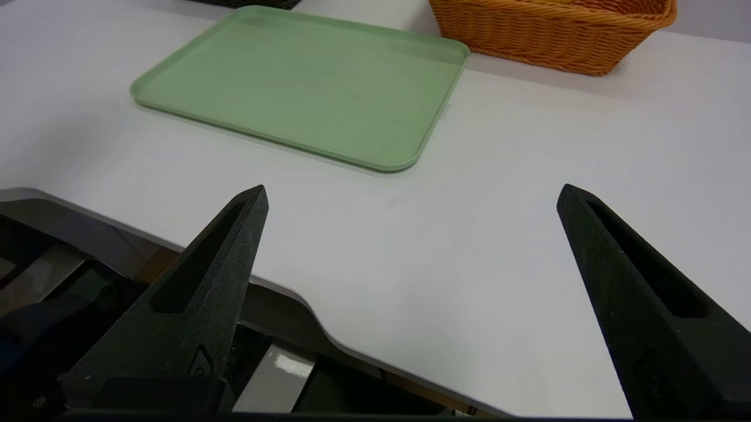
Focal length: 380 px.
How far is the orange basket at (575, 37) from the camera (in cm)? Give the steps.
True span ≈ 23.0 cm
Edge pixels: (448, 37), (646, 37)
Apparent span = 646 − 448 = 198 px
Distance = focal length × true span / apparent span = 380 × 23.0 / 198 = 44.1 cm
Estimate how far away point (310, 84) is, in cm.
48.1
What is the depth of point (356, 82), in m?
0.480
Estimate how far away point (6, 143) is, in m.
0.427
